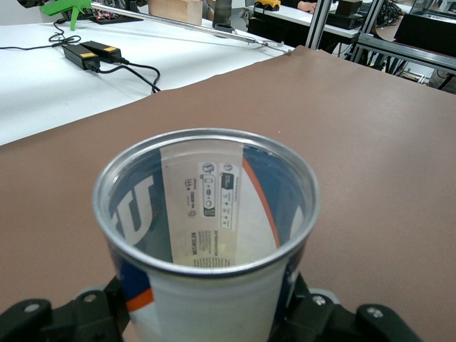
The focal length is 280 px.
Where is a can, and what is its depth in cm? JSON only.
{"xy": [206, 211], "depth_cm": 17.7}
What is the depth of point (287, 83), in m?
0.760
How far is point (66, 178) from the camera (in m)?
0.378
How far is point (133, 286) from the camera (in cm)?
9.8
